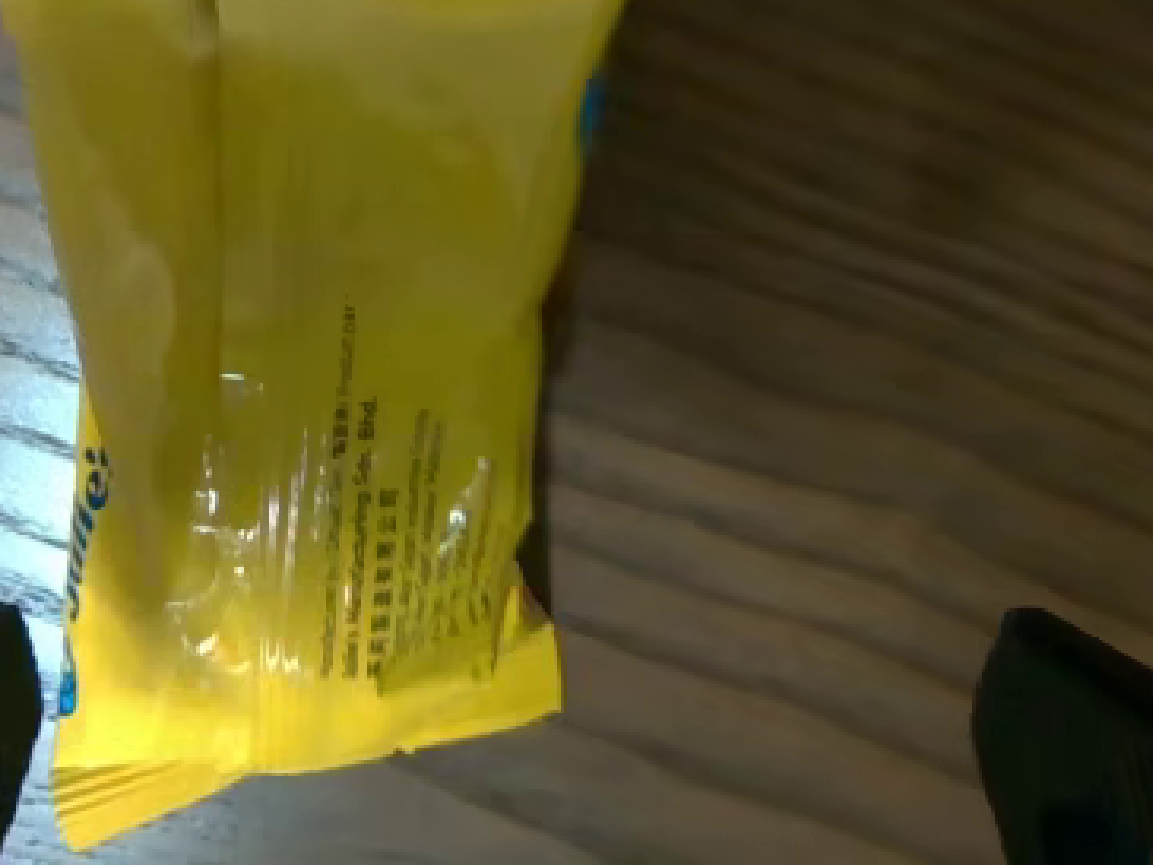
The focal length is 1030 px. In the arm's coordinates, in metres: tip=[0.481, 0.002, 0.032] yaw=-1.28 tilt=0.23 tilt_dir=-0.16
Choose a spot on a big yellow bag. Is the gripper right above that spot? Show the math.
Big yellow bag: at (312, 4)
Going straight down, the gripper lands at: (478, 592)
Offset right in the image ≈ -0.014 m
Offset up in the image ≈ 0.057 m
Image right, in the arm's axes = (cos(yaw), sin(yaw)) = (cos(-1.28), sin(-1.28)) = (0.287, -0.958)
Image up, in the arm's axes = (-sin(yaw), cos(yaw)) = (0.958, 0.287)
Move = offset right * image right + offset up * image up = -0.014 * (0.287, -0.958) + 0.057 * (0.958, 0.287) = (0.051, 0.030) m
Target = tip + move = (0.481, 0.002) + (0.051, 0.030) = (0.532, 0.032) m
Distance to move = sqrt(0.051^2 + 0.030^2) = 0.059 m
Lined up (within 0.02 m)? 0.059 >= 0.02, so no
